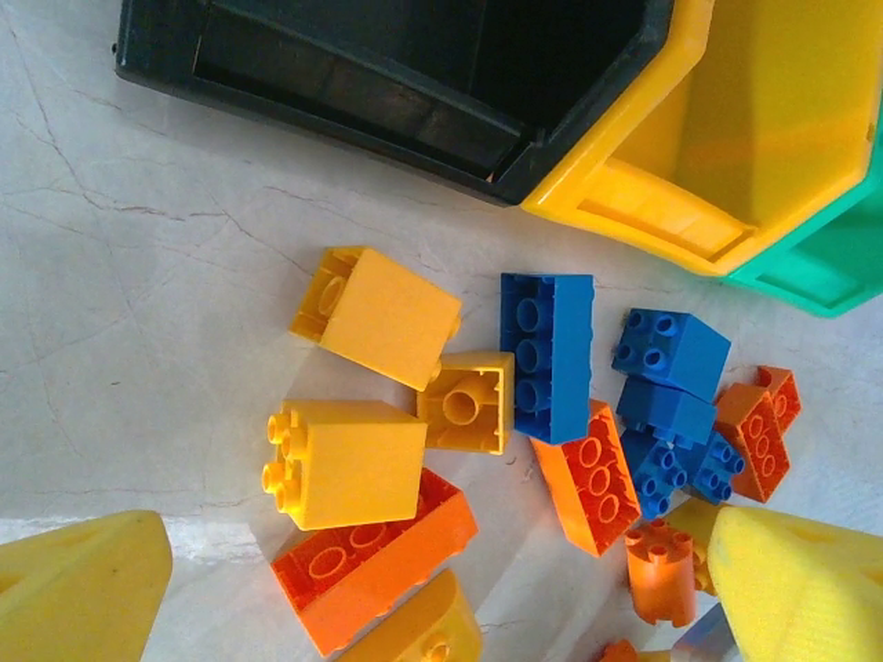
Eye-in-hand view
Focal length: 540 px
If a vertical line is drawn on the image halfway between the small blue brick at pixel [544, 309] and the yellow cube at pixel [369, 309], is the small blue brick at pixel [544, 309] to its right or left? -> right
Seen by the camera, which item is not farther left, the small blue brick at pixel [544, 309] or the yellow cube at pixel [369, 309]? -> the small blue brick
